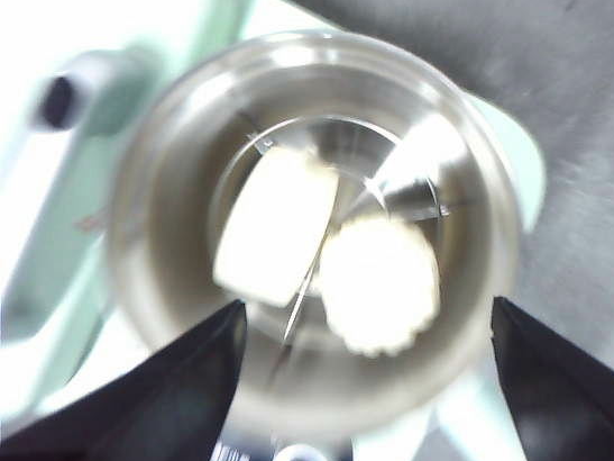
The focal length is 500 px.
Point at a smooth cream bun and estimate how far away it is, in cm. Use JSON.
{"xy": [276, 223], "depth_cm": 19.8}
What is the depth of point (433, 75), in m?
0.180
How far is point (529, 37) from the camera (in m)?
0.307
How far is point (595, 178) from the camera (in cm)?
31.2
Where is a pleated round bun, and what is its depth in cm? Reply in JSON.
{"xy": [381, 283], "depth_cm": 20.4}
